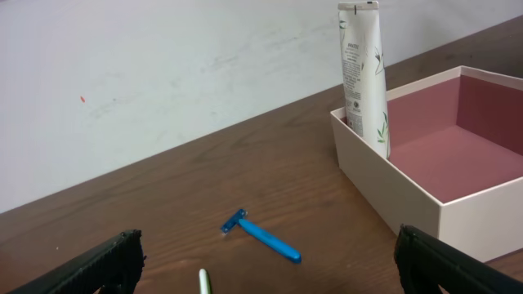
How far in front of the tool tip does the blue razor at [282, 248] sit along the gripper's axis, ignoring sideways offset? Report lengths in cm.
13.7 centimetres.
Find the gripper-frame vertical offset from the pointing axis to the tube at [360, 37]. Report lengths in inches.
2.1 inches up.
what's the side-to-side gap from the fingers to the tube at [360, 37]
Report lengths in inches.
4.0 inches right.
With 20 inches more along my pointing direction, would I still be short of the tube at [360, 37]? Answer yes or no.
No.
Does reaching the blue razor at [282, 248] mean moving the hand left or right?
Right.
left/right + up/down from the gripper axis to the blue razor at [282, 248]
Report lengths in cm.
2.1 centimetres right and 15.1 centimetres down.
